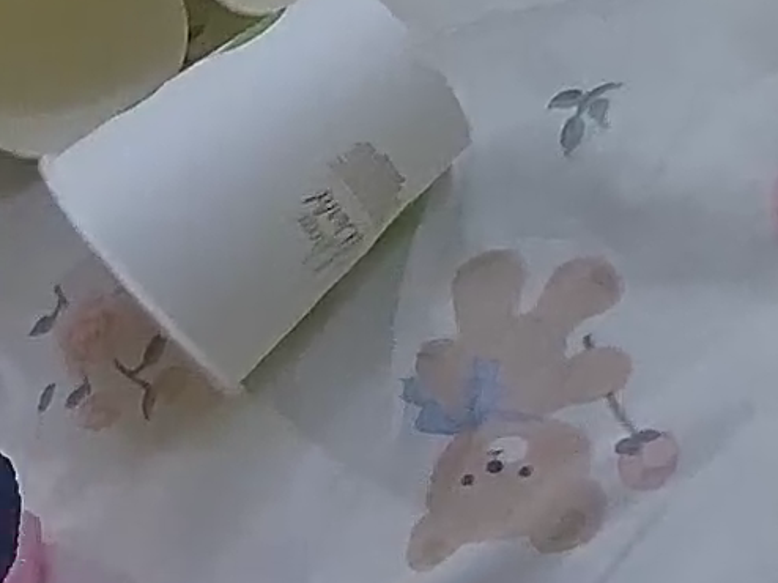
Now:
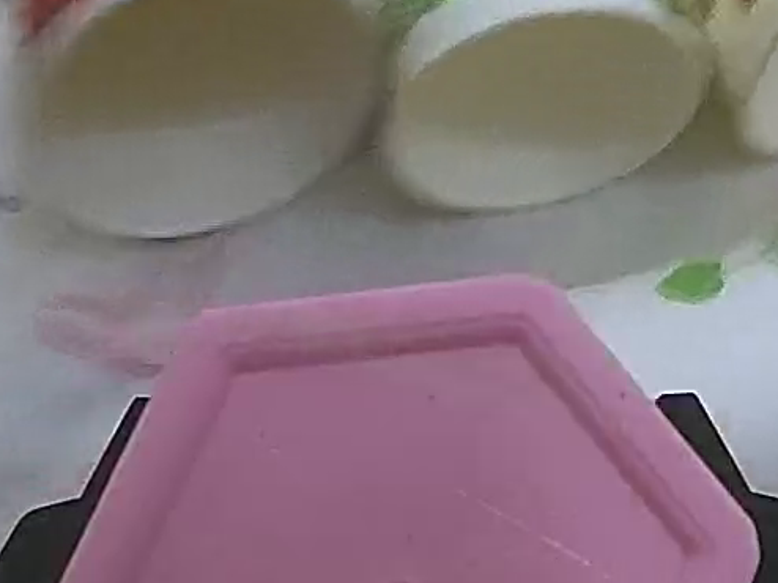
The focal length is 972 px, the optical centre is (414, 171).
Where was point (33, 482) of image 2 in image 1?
out of view
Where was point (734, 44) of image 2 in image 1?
out of view
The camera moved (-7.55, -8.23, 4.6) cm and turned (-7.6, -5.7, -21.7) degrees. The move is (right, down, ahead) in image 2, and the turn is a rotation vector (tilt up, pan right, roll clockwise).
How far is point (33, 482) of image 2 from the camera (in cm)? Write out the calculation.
In image 1: out of view, so can't triangulate
Depth ≈ 23.0 cm
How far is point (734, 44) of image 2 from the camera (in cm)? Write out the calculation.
In image 1: out of view, so can't triangulate
Depth ≈ 19.8 cm
